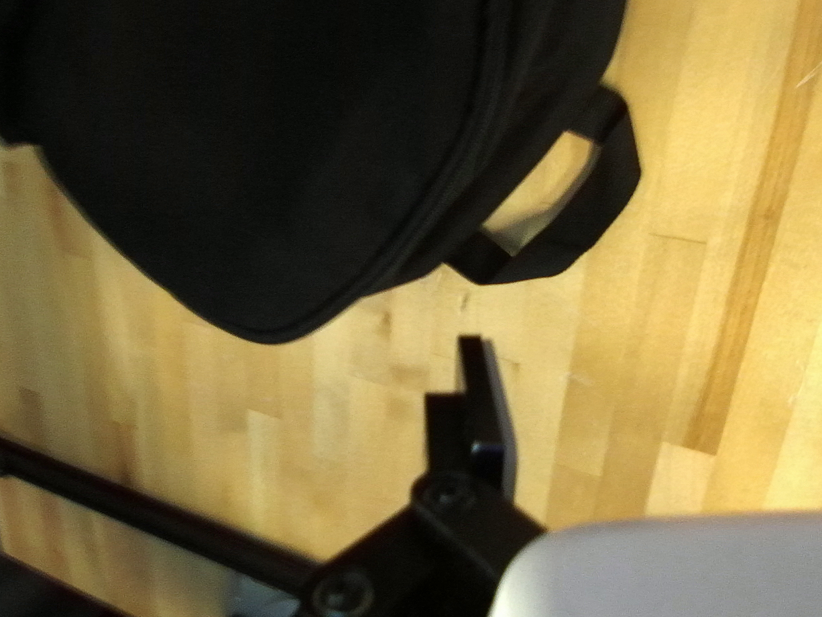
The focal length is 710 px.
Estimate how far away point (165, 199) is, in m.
0.347
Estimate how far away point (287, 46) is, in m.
0.290
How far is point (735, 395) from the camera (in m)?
0.363
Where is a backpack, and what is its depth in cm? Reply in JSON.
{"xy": [292, 98], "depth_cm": 29.7}
